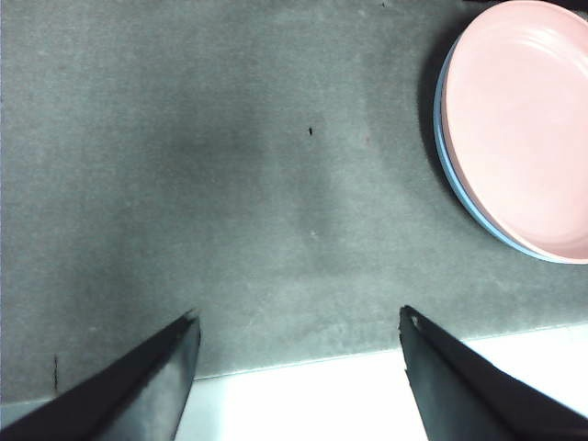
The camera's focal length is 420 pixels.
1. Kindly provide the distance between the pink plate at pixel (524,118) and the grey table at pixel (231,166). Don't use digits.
nine inches
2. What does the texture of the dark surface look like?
It has a fine, speckled, slightly mottled texture with a few small dark marks.
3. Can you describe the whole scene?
The camera looks down on a dark grey-green surface that is mostly empty. A round pink dish with a blue one showing beneath it sits at the upper right, cut off by the edge of the photo. Two dark gripper fingers reach in from the bottom, where there is a pale area beyond the dark surface.
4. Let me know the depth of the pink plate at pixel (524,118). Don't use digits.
thirteen inches
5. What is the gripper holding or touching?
Nothing; its fingers are open and empty.
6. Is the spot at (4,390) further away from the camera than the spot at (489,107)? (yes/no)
no
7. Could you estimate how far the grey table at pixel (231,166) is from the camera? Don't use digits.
eleven inches
